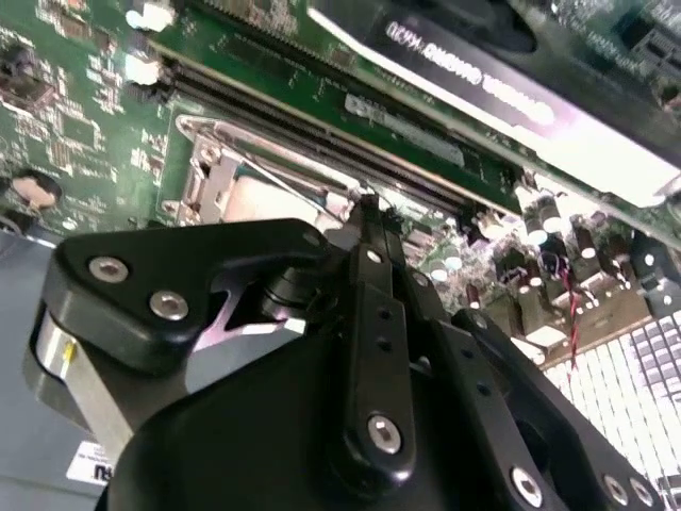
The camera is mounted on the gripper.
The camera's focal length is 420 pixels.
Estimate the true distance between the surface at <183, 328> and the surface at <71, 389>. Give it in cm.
I get 2.5cm.
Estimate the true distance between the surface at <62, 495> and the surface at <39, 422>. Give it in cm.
I get 3.5cm.
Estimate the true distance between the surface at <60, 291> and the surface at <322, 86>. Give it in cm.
I get 10.4cm.
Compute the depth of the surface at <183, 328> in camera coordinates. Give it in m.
0.070m, roughly.
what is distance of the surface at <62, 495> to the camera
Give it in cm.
About 18.7cm.
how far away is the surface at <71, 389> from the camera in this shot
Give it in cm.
7.5cm from the camera.
